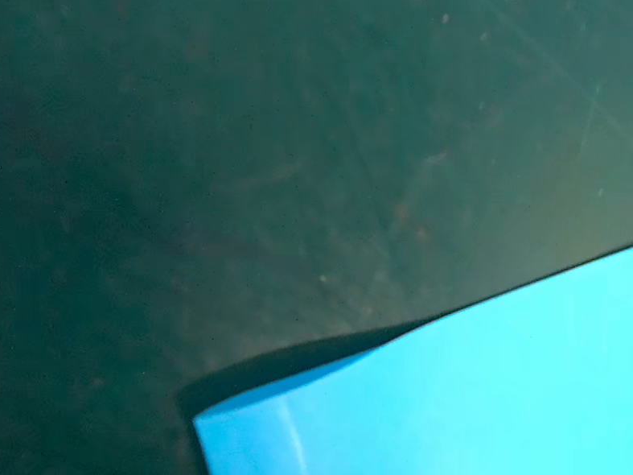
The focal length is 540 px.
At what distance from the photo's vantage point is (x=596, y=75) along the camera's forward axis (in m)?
0.09

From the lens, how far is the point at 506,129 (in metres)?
0.09

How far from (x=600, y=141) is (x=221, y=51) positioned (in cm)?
6.6

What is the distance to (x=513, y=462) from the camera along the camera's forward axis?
0.09 m

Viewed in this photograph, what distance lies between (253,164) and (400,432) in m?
0.04

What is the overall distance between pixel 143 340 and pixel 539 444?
72 millimetres

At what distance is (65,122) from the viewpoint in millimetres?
68

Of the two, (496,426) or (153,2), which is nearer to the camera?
(153,2)

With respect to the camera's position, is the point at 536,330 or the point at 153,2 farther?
the point at 536,330

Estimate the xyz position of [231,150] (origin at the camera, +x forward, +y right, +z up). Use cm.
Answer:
(7.4, -1.0, 1.0)

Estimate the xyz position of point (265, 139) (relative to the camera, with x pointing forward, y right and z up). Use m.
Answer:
(0.075, -0.006, 0.012)

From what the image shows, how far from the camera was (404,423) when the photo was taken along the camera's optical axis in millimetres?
84

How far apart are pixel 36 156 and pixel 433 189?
52mm

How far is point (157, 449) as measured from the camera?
0.07m

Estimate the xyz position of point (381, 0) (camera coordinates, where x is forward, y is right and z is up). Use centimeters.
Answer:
(7.9, 1.0, 3.0)

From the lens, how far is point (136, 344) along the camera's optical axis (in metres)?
0.07

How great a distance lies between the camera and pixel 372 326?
82 mm

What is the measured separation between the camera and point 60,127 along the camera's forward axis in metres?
0.07

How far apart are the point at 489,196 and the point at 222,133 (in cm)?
4.3

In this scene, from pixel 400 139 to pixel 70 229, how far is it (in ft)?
0.15
